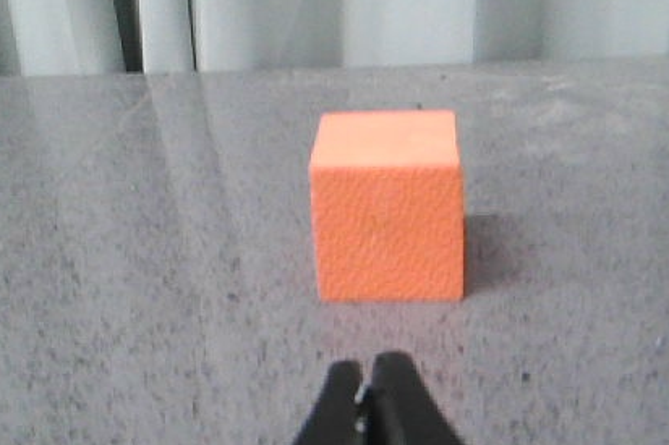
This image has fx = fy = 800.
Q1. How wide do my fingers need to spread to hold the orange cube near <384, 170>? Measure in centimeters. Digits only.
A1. 5.8

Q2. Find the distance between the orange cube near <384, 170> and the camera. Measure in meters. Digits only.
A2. 0.302

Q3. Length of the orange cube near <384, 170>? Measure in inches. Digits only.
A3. 3.2

